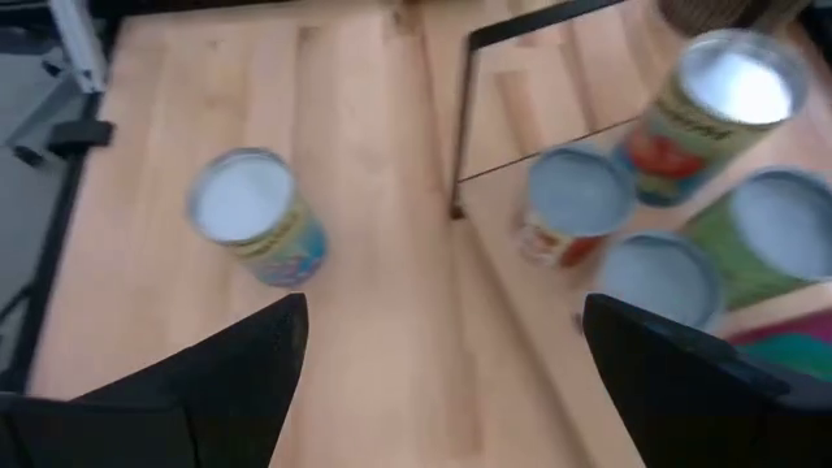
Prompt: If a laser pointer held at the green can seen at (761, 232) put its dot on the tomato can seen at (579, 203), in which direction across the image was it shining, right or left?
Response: left

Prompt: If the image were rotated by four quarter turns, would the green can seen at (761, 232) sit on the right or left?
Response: right

